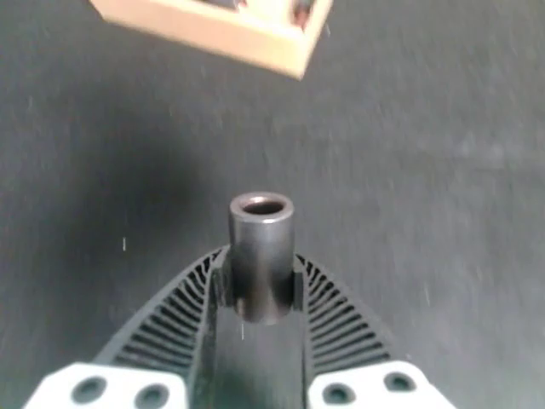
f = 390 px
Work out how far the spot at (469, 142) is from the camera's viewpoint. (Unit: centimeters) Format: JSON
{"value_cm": 25.7}

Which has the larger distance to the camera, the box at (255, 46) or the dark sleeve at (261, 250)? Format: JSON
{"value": "box"}

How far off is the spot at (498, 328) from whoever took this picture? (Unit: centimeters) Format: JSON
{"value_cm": 22.4}

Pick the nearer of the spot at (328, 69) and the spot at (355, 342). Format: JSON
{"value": "spot at (355, 342)"}

